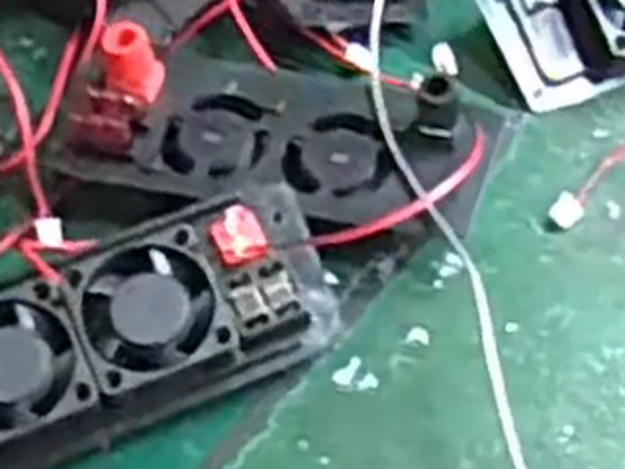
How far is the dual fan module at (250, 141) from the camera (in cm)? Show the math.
Edge pixels: (58, 126), (497, 153)
Physical span ≈ 14.3 cm
Span in the image = √((497 − 58)² + (153 − 126)²) = 440 px
Focal length ≈ 1310 px
Distance = focal length × physical span / span in the image = 1310 × 14.3 / 440 = 42.6 cm
